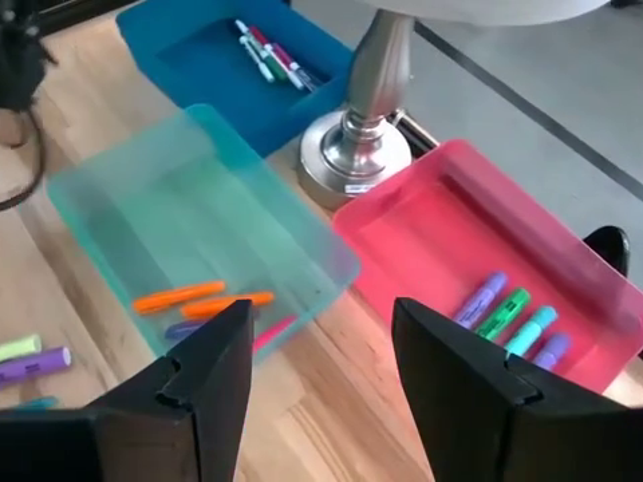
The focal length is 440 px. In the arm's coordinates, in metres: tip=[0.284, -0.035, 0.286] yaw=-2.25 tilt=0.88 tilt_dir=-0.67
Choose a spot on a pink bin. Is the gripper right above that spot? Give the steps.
Pink bin: at (600, 301)
Going straight down, the gripper lands at: (299, 436)
Gap right in the picture: about 0.295 m
Gap up in the picture: about 0.120 m
Picture right, in the arm's axes = (cos(yaw), sin(yaw)) = (cos(-2.25), sin(-2.25)) = (-0.628, -0.778)
Picture up, in the arm's axes = (-sin(yaw), cos(yaw)) = (0.778, -0.628)
Move = gap right * picture right + gap up * picture up = 0.295 * (-0.628, -0.778) + 0.120 * (0.778, -0.628) = (-0.092, -0.305) m
New position = tip + move = (0.284, -0.035) + (-0.092, -0.305) = (0.192, -0.340) m
Distance to move = sqrt((-0.092)^2 + (-0.305)^2) = 0.319 m
Lined up (within 0.02 m)? 0.319 >= 0.02, so no
